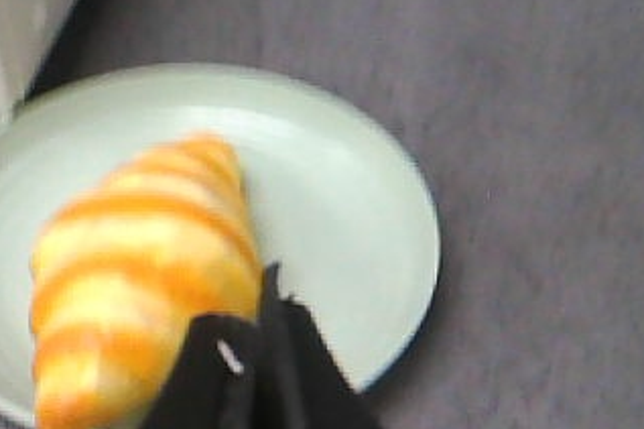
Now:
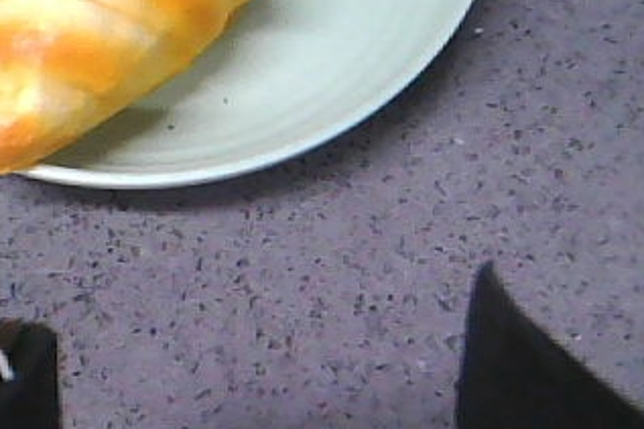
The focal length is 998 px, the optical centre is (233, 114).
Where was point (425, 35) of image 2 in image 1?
[390, 337]
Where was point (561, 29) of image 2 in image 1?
[498, 343]
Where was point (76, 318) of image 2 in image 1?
out of view
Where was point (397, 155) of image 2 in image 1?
out of view
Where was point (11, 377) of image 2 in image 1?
on the gripper
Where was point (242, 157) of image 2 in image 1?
out of view
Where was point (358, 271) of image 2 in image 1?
out of view
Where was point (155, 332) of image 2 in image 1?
out of view
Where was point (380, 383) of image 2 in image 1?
out of view
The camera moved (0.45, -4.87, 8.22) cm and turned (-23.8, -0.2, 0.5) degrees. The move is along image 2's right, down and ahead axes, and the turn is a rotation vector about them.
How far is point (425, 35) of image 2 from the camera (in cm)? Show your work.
Match in image 1: (390, 337)
Lens distortion: small
Corrected for the turn = (390, 337) rotated by (23.8, 0.2, -0.5) degrees = (393, -85)
Parallax in y = -85 − 35 = -120 px
Pixels from centre = -85 − 114 = -199 px
Depth = (focal length × move down − pixels from centre × move ahead) / parallax = (998 × (-4.87) − (-199) × 8.22) / (-120) = (-4860.26 − (-1635.78)) / (-120) = -3224.48 / (-120) = 26.9 cm
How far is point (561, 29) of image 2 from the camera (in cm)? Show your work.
Match in image 1: (498, 343)
Lens distortion: small
Corrected for the turn = (498, 343) rotated by (23.8, 0.2, -0.5) degrees = (500, -80)
Parallax in y = -80 − 29 = -109 px
Pixels from centre = -80 − 114 = -194 px
Depth = (focal length × move down − pixels from centre × move ahead) / parallax = (998 × (-4.87) − (-194) × 8.22) / (-109) = (-4860.26 − (-1594.68)) / (-109) = -3265.58 / (-109) = 30.0 cm
